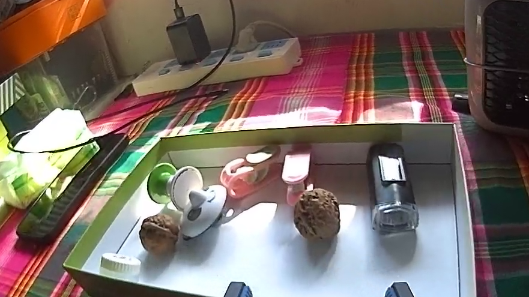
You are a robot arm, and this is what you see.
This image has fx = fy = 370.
(1) Trading the positions of the black flashlight and the white cap at pixel (119, 263), which of them, the white cap at pixel (119, 263) or the black flashlight, moves to the right?
Solution: the white cap
(2) Suppose the robot picks up the white cap at pixel (119, 263), then the black flashlight. Which way does its hand move between the picks, right or left?
Solution: right
(3) Going from the bottom of the image toward the top, which do you get to later: the white cap at pixel (119, 263) or the black flashlight?
Solution: the black flashlight
(4) If only the right half of the picture were kept, would the part of the box at pixel (465, 216) be cropped out?
Solution: no
(5) If you slide a card upward over the picture from the bottom, which of the white cap at pixel (119, 263) or the black flashlight disappears sooner?
Solution: the white cap
